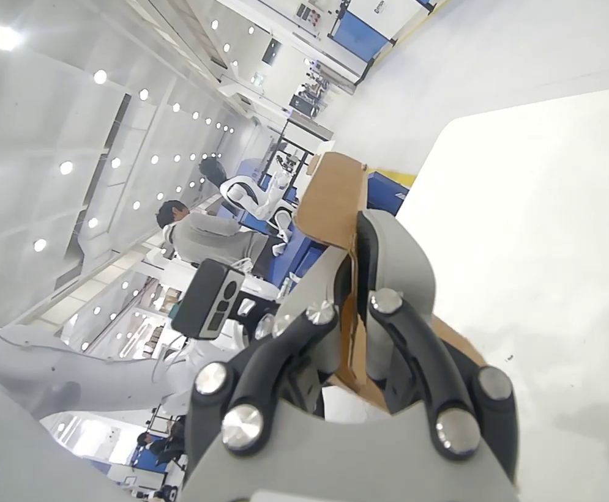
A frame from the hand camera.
Estimate depth: the spot at pixel (x=319, y=305).

0.09 metres

Between the spot at pixel (x=474, y=274) and the spot at pixel (x=231, y=244), which is further from where the shot was taken?

the spot at pixel (x=231, y=244)

Camera distance of the spot at pixel (x=590, y=333)?

0.26 metres

closest to cam between the spot at pixel (x=239, y=196) and the spot at pixel (x=245, y=70)?

the spot at pixel (x=239, y=196)

I'm wondering how far the spot at pixel (x=319, y=305) is from the spot at pixel (x=239, y=196).

2.37 metres

